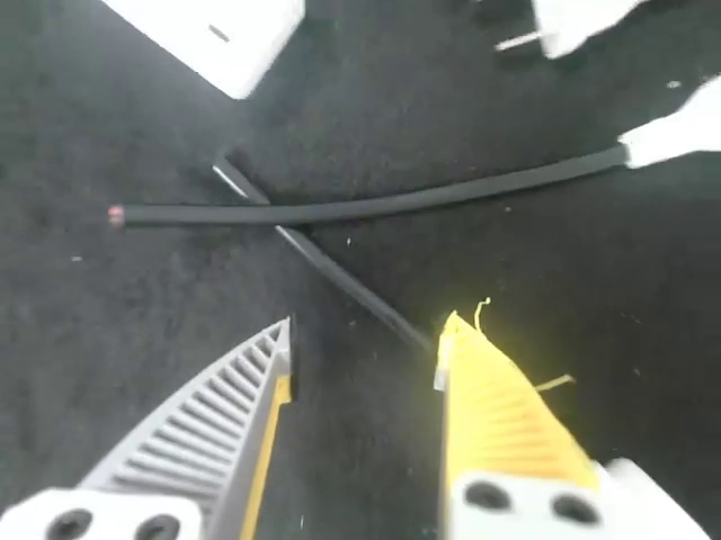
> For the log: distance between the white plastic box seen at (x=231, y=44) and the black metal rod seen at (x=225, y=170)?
31 mm
